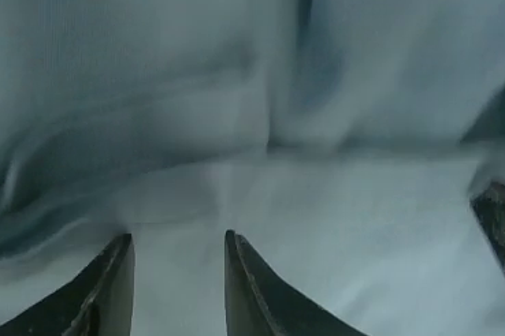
Need to know: does aligning with the cloth at x=289, y=49 require a leftward move of the jaws? Return a boolean. False
How far in the gripper's pointing direction does the cloth at x=289, y=49 lie beyond the fingertips (inches)? Number only. 1.7
